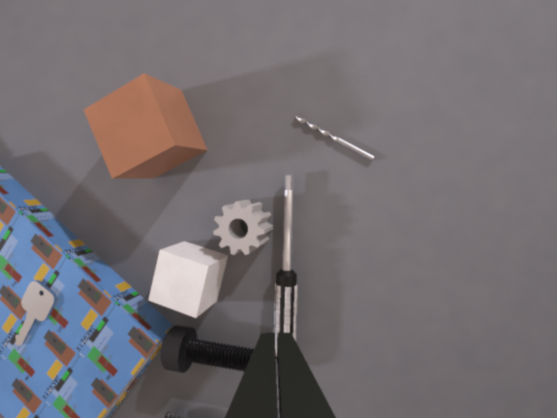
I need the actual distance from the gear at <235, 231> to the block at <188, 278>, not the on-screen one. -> ~4.4 centimeters
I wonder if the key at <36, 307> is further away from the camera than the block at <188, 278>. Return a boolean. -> true
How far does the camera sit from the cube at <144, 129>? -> ~24.0 centimeters
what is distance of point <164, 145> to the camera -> ~23.8 centimeters
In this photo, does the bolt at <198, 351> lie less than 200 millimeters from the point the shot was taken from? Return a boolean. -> false
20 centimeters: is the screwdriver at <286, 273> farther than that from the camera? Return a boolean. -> true
